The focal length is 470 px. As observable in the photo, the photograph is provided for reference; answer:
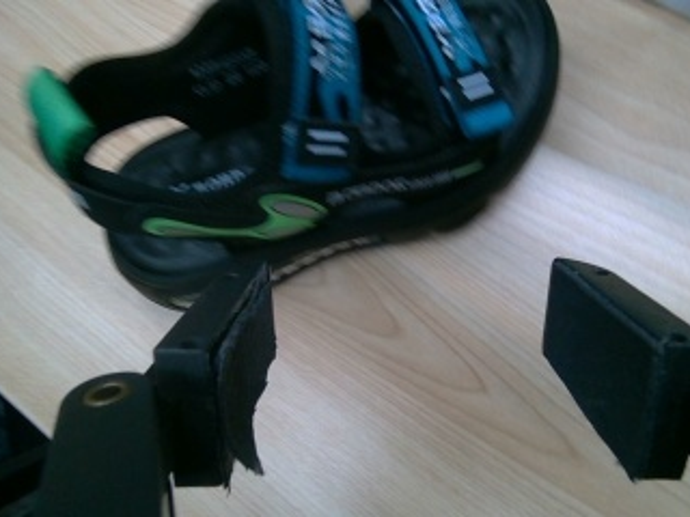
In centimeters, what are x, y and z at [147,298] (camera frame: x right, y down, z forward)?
(-7.8, 1.6, 19.1)

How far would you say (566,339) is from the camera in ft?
0.29

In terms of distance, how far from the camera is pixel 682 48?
19.1 centimetres

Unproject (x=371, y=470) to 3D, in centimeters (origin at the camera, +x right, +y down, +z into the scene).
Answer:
(1.0, 8.1, 17.7)

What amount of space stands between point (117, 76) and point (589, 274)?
0.14 metres

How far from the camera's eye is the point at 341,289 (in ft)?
0.63

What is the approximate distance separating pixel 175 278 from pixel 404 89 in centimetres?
10.9

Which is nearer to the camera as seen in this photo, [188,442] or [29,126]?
[188,442]

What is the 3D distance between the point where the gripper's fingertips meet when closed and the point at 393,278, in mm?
79

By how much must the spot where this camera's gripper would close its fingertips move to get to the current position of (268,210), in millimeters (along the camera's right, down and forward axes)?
(-39, -23, 34)

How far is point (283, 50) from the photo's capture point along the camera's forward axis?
11.8cm

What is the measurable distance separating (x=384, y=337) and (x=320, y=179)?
0.08 m

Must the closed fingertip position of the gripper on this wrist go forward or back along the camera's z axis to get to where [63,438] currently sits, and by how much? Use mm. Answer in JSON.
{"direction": "back", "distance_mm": 53}

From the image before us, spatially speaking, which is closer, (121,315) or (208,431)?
(208,431)

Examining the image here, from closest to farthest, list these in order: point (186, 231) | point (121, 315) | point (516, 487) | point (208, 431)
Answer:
point (208, 431)
point (186, 231)
point (516, 487)
point (121, 315)

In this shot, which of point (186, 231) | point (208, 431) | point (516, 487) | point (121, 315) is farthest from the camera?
point (121, 315)

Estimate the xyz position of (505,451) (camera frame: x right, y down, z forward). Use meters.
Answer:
(0.060, 0.072, 0.170)

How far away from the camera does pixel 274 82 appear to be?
0.12m

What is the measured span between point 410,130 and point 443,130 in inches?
1.01

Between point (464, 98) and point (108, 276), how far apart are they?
0.546ft

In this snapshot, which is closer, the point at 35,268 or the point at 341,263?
the point at 341,263

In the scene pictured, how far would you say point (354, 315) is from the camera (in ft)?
0.62

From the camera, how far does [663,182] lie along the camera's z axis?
0.18 m

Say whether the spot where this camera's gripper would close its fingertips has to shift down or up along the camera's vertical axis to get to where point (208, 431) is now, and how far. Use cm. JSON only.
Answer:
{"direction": "down", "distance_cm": 1.7}

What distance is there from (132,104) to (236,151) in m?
0.04

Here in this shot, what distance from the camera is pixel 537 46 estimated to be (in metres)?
0.17

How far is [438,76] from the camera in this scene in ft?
0.47
